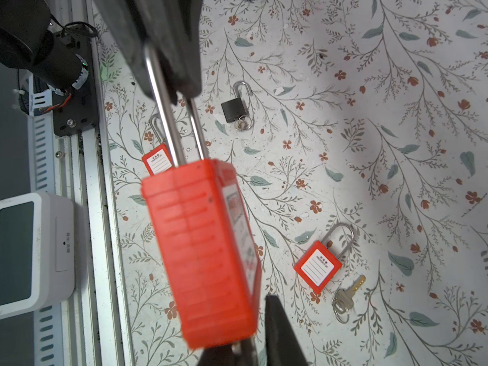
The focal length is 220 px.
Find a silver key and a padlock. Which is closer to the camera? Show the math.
Silver key: pixel (342, 301), depth ≈ 26.9 cm
Padlock: pixel (192, 196), depth ≈ 5.8 cm
Comparison: 5.8 < 26.9
Closer: padlock
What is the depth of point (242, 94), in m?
0.352
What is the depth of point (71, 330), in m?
0.291
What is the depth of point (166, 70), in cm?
6.7
